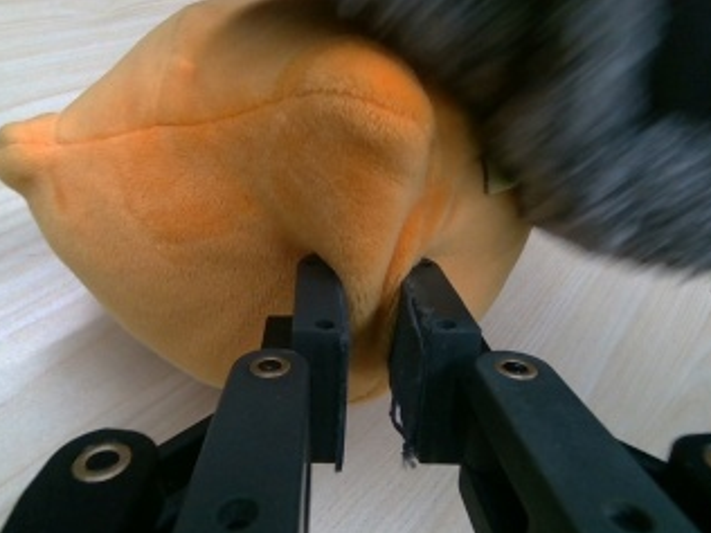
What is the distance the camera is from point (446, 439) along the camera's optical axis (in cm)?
8.0

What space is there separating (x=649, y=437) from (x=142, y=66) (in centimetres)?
24.9

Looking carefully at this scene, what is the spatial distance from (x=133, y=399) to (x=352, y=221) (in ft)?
0.361

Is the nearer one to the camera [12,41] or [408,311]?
[408,311]

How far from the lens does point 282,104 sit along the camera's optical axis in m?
0.084

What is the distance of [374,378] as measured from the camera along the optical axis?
0.103 metres

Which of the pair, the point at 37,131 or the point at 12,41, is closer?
the point at 37,131

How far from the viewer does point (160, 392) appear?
0.158 meters

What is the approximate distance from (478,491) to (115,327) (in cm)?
13.8

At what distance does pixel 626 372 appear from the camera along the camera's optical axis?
247 millimetres

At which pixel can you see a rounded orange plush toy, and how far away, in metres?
[237, 210], 0.096 metres

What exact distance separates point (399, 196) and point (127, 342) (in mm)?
122

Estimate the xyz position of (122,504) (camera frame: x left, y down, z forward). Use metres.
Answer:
(0.025, 0.026, 0.050)

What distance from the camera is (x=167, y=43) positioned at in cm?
9.6

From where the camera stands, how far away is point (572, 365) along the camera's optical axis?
23.6 cm

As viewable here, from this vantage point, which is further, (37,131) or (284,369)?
(37,131)

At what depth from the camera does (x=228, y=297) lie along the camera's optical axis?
10.3 cm

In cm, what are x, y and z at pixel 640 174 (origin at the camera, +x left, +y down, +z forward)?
(-5.3, -1.7, 9.5)
